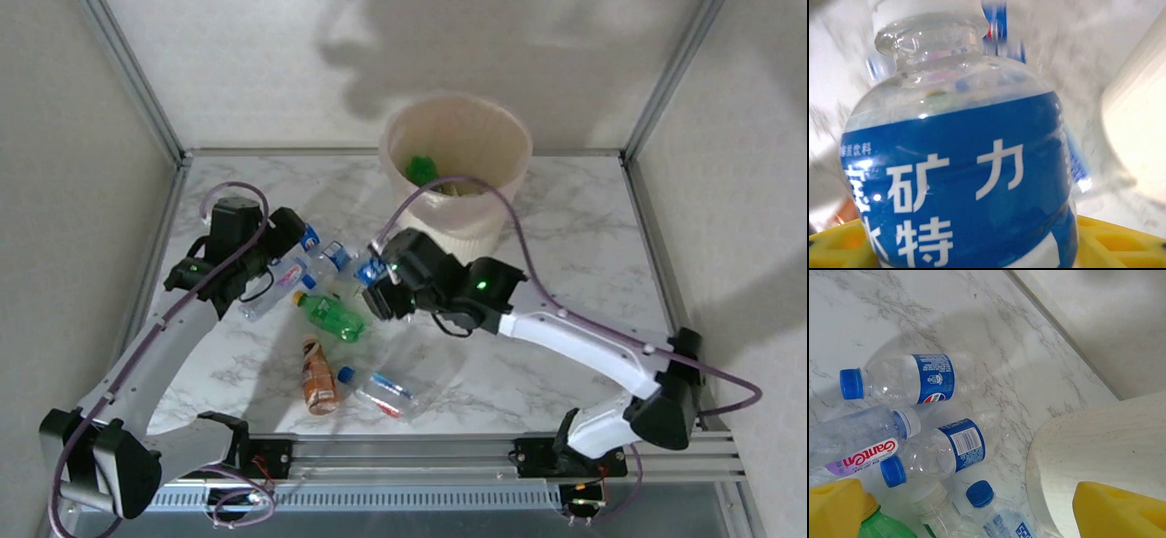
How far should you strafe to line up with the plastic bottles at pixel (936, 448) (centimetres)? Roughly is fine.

left: 4

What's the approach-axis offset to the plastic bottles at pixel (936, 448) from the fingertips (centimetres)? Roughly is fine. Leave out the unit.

14

